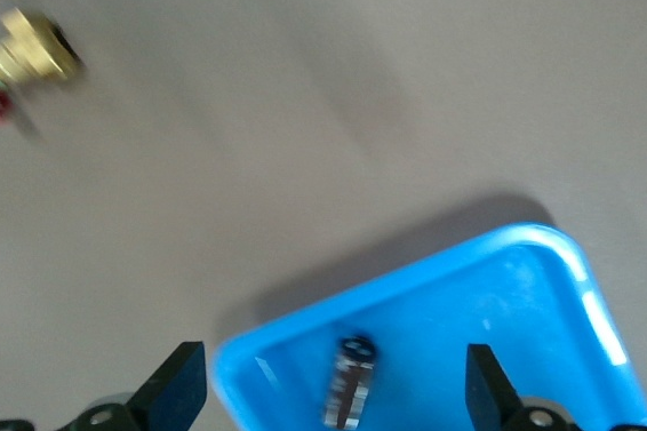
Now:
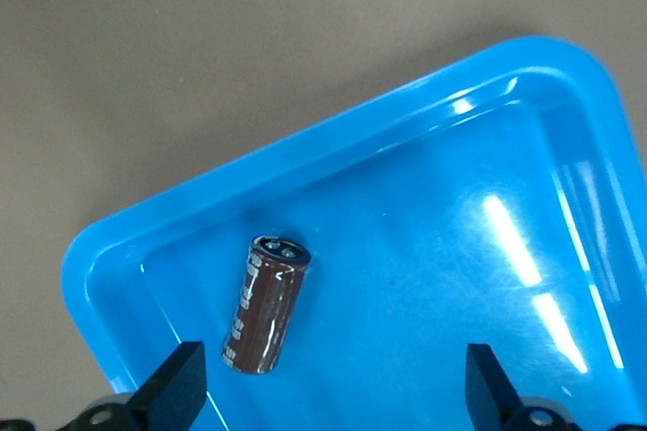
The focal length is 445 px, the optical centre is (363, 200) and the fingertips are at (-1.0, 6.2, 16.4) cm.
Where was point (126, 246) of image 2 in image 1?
[252, 351]
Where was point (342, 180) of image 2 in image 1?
[399, 299]
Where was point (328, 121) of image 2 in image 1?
[391, 272]
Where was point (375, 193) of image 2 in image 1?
[423, 306]
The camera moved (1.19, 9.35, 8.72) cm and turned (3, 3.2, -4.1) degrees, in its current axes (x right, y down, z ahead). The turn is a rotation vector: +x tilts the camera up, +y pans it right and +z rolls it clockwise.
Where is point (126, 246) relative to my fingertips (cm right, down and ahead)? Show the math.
In image 1: (252, 351)
Lens distortion: small
Without the rotation = (252, 351) rotated by (-3, -3.2, 4.1) degrees = (211, 371)
Disparity in y = 371 − 246 = 125 px
Pixels from centre = 371 − 200 = 171 px
Depth = (focal length × move down − pixels from centre × move ahead) / disparity = (445 × 9.35 − 171 × 8.72) / 125 = (4160.75 − 1491.12) / 125 = 2669.63 / 125 = 21.4 cm
Right of the camera = (x − centre x) × depth / focal length = (126 − 363) × 21.4 / 445 = -11.4 cm
Down from the camera = (y − centre y) × depth / focal length = (246 − 200) × 21.4 / 445 = 2.2 cm
From the fingertips = (right, down, depth) − fingertips = (-11.4, 2.2, 21.4) − (-1.0, 6.2, 16.4) = (-10.4, -4.0, 5.0) cm
Between the fingers? no
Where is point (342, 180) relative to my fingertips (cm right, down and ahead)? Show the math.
In image 1: (399, 299)
Lens distortion: small
Without the rotation = (399, 299) rotated by (-3, -3.2, 4.1) degrees = (366, 325)
Disparity in y = 325 − 180 = 145 px
Pixels from centre = 325 − 200 = 125 px
Depth = (focal length × move down − pixels from centre × move ahead) / disparity = (445 × 9.35 − 125 × 8.72) / 145 = (4160.75 − 1090) / 145 = 3070.75 / 145 = 21.2 cm
Right of the camera = (x − centre x) × depth / focal length = (342 − 363) × 21.2 / 445 = -1.0 cm
Down from the camera = (y − centre y) × depth / focal length = (180 − 200) × 21.2 / 445 = -1.0 cm
From the fingertips = (right, down, depth) − fingertips = (-1.0, -1.0, 21.2) − (-1.0, 6.2, 16.4) = (0.0, -7.2, 4.8) cm
Between the fingers? no
